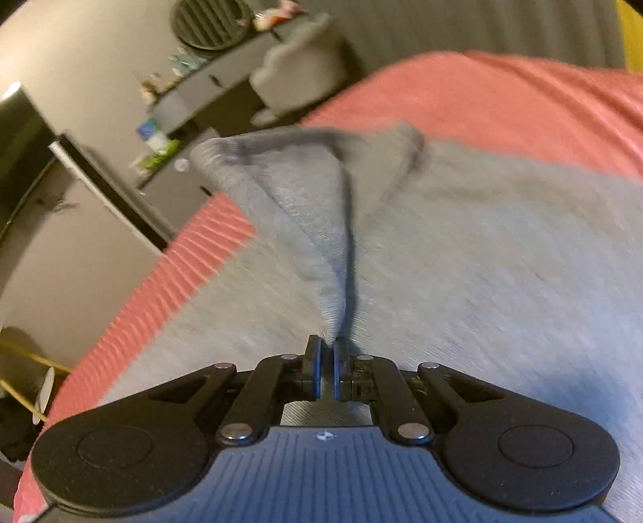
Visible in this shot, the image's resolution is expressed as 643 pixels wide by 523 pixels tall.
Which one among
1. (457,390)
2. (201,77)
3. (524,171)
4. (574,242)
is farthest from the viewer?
(201,77)

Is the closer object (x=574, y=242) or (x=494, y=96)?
(x=574, y=242)

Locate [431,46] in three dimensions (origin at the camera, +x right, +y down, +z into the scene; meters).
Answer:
(0.396, -0.866, 0.847)

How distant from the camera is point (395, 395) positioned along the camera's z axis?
7.1 centimetres

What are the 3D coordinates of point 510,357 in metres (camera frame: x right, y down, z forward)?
(0.084, 0.038, 0.115)

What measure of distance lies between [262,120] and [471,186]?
44.42 inches

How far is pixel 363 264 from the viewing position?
0.613 feet

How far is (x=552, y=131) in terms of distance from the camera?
167 mm

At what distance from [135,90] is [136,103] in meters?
0.073

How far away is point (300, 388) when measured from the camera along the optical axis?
9.1 centimetres

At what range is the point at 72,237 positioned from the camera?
3.836 ft

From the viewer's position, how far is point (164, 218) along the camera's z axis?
1.040 m

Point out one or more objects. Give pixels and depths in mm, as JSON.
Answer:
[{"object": "bedcover", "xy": [502, 93], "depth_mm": 228}, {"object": "pants", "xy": [461, 250], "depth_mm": 158}]

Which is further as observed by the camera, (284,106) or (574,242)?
(284,106)

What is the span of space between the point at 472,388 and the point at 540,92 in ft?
0.995

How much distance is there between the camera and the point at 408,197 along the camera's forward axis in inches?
7.85

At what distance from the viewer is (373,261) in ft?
0.608

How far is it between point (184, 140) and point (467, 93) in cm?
111.7
